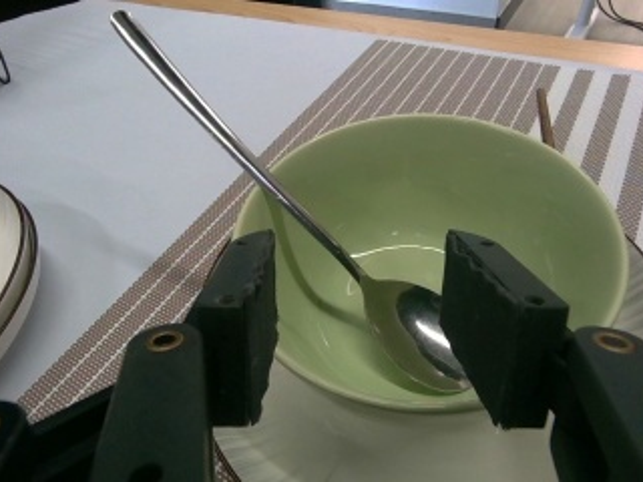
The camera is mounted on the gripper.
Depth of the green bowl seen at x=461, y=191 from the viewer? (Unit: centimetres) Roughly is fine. 19 centimetres
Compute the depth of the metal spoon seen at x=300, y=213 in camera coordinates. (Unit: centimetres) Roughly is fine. 16 centimetres
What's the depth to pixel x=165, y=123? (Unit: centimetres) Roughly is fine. 34 centimetres
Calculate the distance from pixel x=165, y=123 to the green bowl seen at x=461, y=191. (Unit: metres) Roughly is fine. 0.25 metres
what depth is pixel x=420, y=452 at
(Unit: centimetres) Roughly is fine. 16 centimetres
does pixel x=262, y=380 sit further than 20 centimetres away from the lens no
